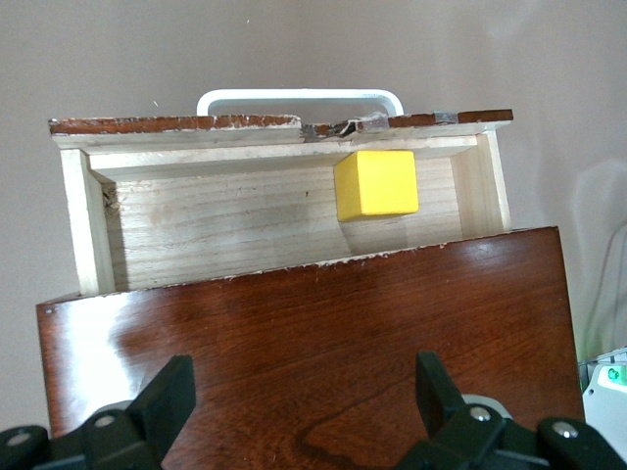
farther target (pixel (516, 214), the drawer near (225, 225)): pixel (516, 214)
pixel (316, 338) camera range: 8.9 inches
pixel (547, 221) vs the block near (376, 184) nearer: the block near (376, 184)
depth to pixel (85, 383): 7.3 inches
